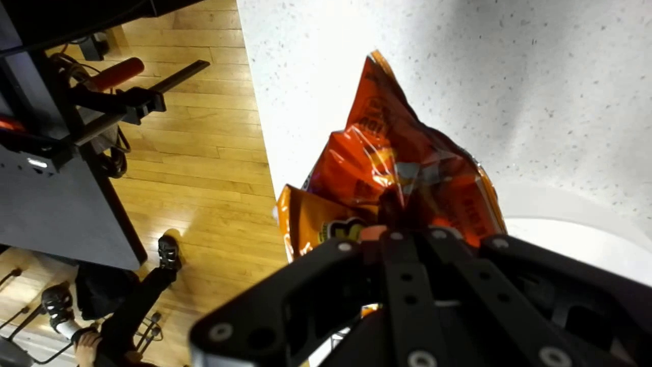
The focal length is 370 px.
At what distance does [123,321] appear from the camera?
174.9cm

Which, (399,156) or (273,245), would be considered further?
(273,245)

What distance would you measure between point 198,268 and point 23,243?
66.56 inches

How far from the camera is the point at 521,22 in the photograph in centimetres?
24.2

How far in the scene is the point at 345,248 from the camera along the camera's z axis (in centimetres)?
12.0

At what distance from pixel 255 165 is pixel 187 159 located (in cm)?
34.1

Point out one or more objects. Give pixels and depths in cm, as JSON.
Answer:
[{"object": "bowl", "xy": [570, 244], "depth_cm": 31.5}, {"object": "packet", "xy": [392, 158], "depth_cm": 14.8}]

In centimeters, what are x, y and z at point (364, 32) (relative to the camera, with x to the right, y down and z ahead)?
(2.7, -11.0, 27.2)

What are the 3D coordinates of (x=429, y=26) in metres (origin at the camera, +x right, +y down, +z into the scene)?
(0.069, -0.109, 0.258)

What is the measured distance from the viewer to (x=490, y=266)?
0.102m

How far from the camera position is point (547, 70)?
0.253 m

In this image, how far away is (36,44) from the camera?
317 millimetres

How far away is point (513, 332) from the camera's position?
0.250ft

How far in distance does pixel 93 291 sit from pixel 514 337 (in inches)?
94.79

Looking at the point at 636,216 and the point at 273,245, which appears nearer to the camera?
the point at 636,216

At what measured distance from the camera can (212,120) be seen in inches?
59.39

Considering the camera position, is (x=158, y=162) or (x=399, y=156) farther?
(x=158, y=162)

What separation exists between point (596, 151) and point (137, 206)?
2089mm
